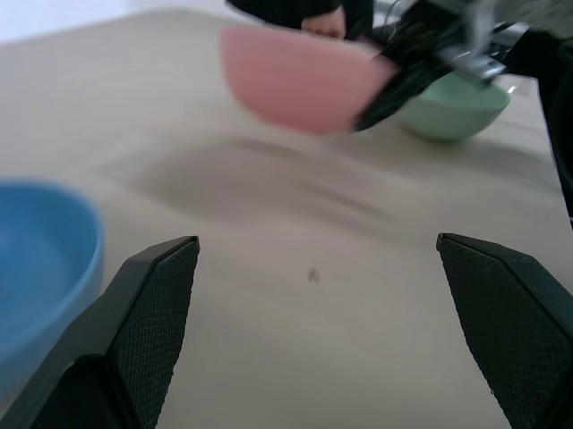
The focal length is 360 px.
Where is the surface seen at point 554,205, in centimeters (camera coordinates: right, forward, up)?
(26.4, 34.3, 1.1)

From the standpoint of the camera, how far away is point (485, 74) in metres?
0.272

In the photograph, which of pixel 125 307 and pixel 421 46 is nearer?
pixel 125 307

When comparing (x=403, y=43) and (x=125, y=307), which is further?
(x=403, y=43)

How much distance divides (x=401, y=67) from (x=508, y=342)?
250 mm

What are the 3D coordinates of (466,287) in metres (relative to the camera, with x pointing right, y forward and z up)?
(0.045, 0.087, -0.018)

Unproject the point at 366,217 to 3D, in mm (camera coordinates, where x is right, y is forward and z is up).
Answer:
(68, 301, -1)

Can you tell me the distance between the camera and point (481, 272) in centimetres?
8.0

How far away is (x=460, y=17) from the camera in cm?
25.4

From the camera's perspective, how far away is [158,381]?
71 mm

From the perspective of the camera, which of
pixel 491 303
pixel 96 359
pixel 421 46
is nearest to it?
pixel 96 359

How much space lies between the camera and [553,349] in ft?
0.197

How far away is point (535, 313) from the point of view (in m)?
0.064

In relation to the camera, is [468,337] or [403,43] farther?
[403,43]

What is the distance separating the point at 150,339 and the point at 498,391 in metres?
0.072

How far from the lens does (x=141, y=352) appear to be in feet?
0.211

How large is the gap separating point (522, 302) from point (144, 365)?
72mm

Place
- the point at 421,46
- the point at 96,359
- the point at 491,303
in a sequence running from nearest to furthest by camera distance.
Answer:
the point at 96,359, the point at 491,303, the point at 421,46

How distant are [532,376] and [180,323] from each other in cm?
7.4

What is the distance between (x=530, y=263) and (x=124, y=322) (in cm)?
8.0

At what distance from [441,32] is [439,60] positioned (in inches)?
0.78

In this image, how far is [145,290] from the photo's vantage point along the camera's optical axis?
2.66 inches

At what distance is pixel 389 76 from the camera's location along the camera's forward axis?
0.273 meters
